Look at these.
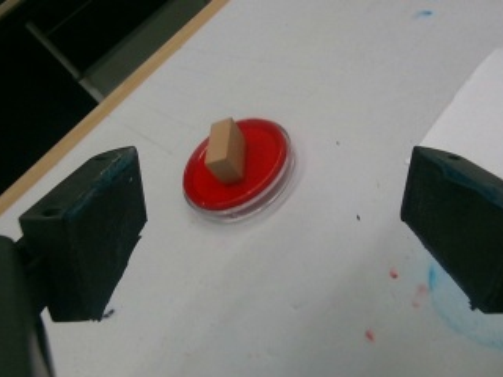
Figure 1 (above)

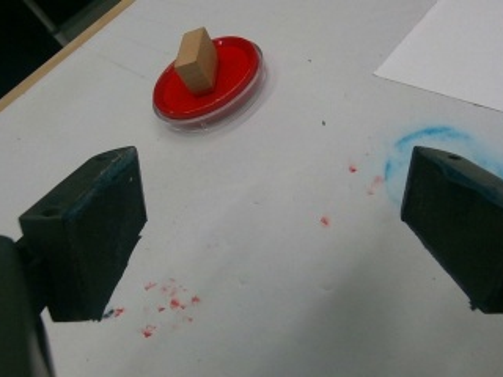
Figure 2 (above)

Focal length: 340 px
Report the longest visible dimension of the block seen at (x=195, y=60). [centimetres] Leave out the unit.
4.0
